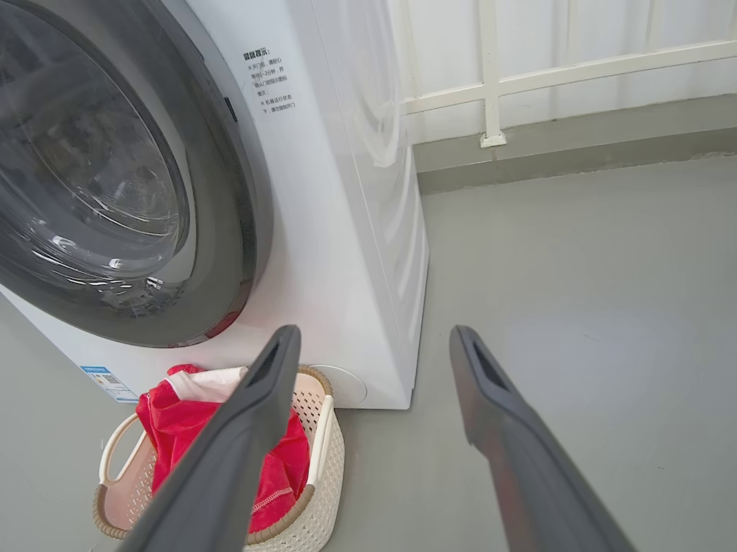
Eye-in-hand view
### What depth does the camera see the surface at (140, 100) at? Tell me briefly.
300 mm.

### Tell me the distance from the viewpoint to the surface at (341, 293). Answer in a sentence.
It's roughly 438 mm from the lens.

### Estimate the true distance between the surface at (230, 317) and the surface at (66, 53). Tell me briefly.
~301 mm

